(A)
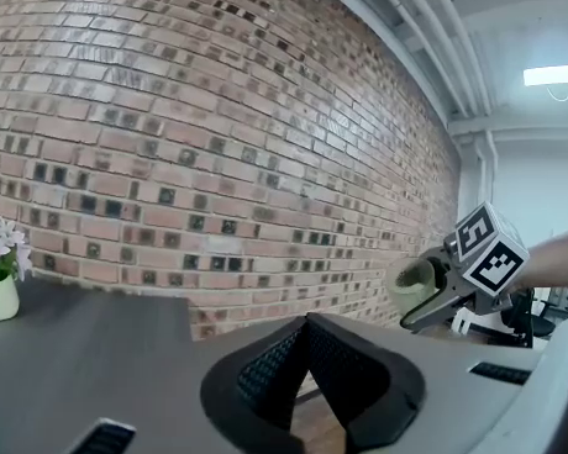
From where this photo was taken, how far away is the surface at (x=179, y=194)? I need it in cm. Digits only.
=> 50.6
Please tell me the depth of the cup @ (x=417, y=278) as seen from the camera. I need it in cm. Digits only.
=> 23.8
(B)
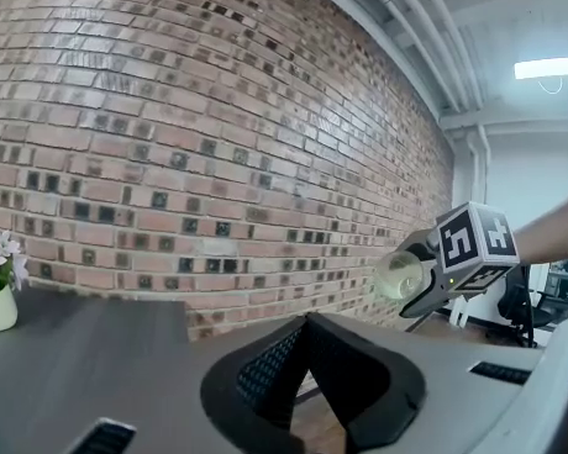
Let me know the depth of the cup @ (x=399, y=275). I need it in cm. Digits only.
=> 23.8
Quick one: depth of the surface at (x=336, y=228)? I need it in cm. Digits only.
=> 83.6
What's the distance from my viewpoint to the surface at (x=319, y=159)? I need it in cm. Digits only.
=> 73.9
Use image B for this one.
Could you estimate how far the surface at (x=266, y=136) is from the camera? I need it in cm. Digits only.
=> 61.2
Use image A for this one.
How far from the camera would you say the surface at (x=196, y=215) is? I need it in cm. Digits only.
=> 53.6
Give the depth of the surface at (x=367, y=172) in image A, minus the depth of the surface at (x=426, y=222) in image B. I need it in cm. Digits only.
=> -60.9
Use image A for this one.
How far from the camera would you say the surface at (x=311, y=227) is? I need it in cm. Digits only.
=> 74.1
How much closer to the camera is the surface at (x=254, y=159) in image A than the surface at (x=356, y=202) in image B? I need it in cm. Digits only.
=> 29.5
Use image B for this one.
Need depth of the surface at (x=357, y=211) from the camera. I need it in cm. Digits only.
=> 90.2
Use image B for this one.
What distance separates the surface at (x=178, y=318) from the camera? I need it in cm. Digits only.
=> 44.7
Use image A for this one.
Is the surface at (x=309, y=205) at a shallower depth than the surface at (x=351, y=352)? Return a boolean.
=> False
